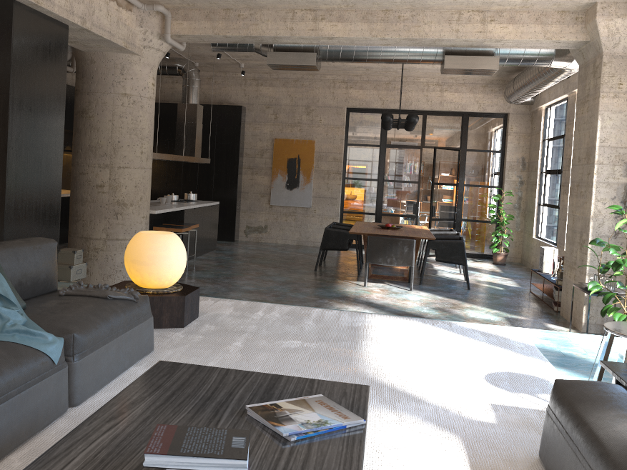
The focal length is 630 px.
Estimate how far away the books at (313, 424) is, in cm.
217.2
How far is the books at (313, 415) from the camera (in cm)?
217.2
